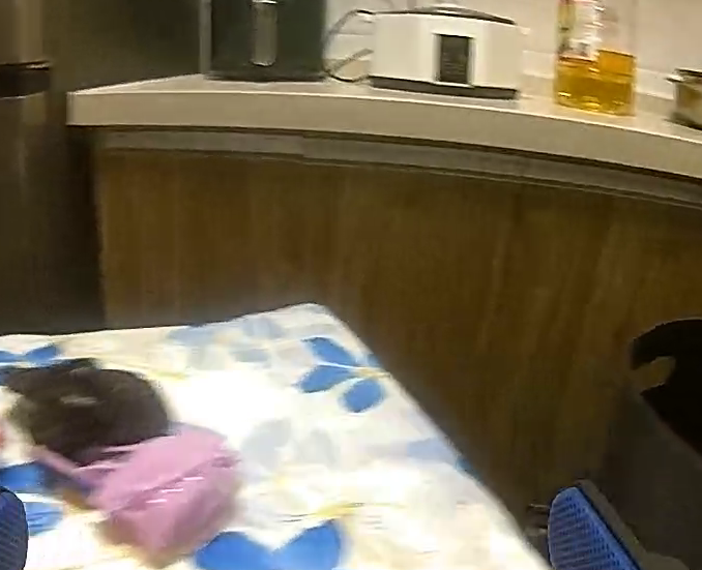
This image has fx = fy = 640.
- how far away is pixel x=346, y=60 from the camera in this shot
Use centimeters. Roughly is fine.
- Pixel x=346, y=60 is at a depth of 124cm.
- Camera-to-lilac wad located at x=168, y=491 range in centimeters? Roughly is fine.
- Measured from the camera, the lilac wad located at x=168, y=491 is 25cm away.
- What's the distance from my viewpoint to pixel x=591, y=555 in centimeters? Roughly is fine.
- Along the camera's viewing axis, pixel x=591, y=555 is 9cm out.
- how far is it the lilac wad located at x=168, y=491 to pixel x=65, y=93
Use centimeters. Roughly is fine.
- In the real scene, the lilac wad located at x=168, y=491 and pixel x=65, y=93 are separated by 77cm, point to point.
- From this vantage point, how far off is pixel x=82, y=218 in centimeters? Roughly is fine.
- The depth of pixel x=82, y=218 is 91cm.
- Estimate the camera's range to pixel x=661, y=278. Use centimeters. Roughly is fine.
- From where the picture was taken, pixel x=661, y=278 is about 84cm away.
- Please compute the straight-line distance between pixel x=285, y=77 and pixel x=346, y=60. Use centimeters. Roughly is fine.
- The distance of pixel x=285, y=77 from pixel x=346, y=60 is about 20cm.
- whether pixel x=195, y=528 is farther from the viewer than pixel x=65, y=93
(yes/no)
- No
